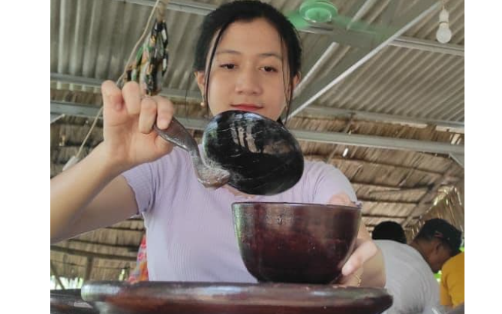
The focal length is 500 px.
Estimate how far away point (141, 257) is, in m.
1.857
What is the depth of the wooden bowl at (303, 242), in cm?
58.3
